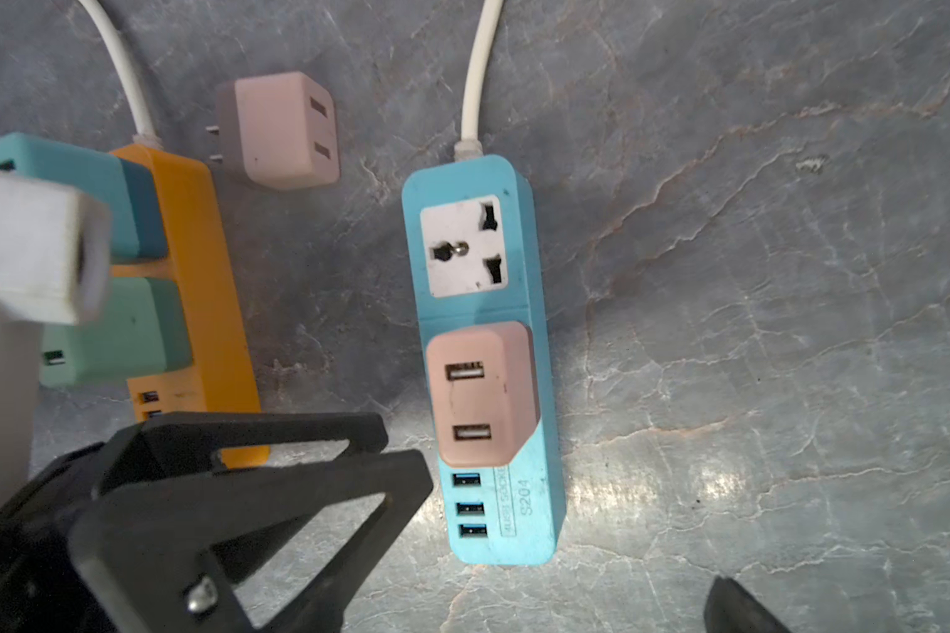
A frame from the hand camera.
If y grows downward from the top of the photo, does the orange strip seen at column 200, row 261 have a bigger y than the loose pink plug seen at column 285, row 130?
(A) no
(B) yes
(B)
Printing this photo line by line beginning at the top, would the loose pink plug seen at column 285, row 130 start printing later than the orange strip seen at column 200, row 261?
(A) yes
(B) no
(B)
